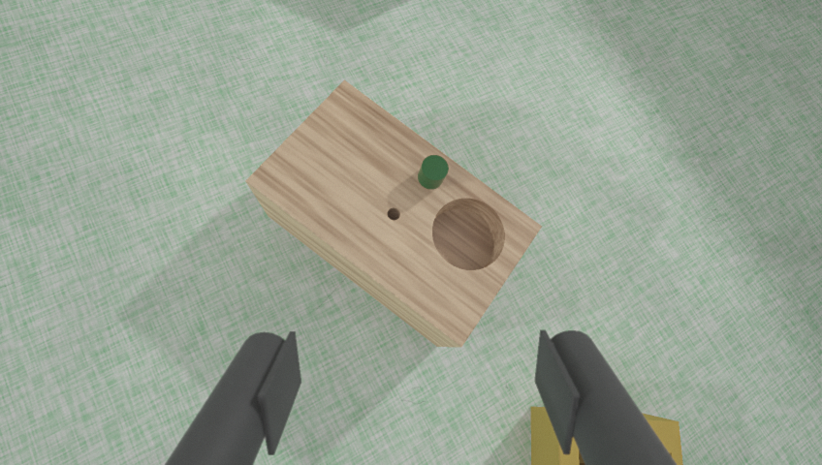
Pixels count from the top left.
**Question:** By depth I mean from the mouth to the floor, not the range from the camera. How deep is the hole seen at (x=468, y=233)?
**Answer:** Roughly 1.8 centimeters

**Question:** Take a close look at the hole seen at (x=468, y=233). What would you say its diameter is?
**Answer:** Roughly 3.6 centimeters

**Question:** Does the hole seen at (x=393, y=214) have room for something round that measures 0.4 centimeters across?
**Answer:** Yes

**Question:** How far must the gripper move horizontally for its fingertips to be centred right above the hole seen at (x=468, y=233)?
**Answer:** Roughly 6.6 centimeters

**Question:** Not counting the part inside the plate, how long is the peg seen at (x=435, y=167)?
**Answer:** Roughly 1.2 centimeters

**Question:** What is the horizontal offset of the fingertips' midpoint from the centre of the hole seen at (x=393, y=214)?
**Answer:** Roughly 6.2 centimeters

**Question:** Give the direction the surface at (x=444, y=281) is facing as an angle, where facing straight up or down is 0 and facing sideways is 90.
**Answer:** Roughly 0 deg

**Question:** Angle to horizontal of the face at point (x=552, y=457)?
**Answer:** Roughly 90 deg

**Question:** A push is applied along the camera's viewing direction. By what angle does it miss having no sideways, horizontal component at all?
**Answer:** Roughly 17 deg

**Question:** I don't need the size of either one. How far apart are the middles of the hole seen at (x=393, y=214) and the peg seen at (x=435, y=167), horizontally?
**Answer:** Roughly 2.7 centimeters

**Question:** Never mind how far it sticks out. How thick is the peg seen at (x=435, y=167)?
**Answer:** Roughly 1.3 centimeters

